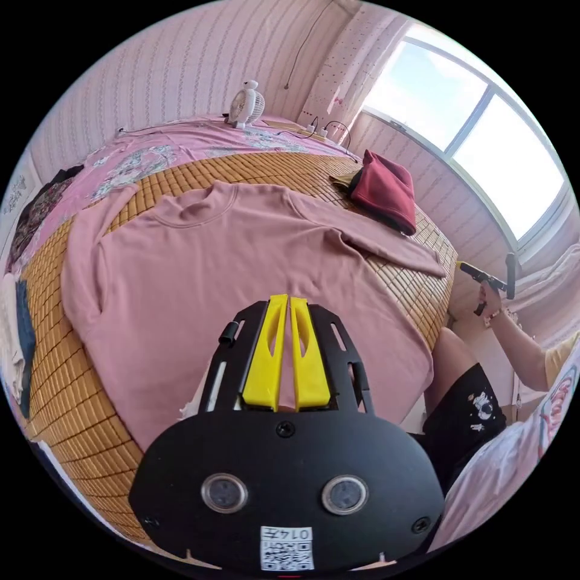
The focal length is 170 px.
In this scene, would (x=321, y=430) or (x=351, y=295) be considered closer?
(x=321, y=430)

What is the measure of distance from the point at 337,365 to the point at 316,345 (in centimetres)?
1.5

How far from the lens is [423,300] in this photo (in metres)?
0.366

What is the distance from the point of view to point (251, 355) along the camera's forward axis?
0.077 m

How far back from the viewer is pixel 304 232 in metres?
0.318

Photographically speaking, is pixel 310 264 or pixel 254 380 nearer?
pixel 254 380

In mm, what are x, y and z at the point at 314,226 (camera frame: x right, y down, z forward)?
(46, -141, 329)

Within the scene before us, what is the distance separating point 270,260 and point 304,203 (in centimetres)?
19.5

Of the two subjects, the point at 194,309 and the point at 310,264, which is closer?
the point at 194,309

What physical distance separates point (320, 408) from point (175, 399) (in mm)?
187

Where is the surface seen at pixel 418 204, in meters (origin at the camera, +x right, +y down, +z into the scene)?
(1.077, -0.774, 1.086)

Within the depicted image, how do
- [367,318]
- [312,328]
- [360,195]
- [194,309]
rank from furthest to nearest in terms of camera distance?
[360,195], [367,318], [194,309], [312,328]

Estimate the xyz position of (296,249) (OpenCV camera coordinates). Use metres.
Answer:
(0.008, -0.082, 0.299)

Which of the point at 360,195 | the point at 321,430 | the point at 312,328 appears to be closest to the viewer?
the point at 321,430

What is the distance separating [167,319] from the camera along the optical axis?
18.7 cm

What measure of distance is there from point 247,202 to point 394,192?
454 mm

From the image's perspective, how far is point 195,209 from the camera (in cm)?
26.7

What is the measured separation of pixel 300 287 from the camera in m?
0.266

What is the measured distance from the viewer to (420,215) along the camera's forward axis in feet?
2.230

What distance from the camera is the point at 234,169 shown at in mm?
404

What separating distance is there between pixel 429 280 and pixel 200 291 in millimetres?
588

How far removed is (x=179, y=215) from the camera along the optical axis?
0.860ft

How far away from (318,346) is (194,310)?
18.8cm
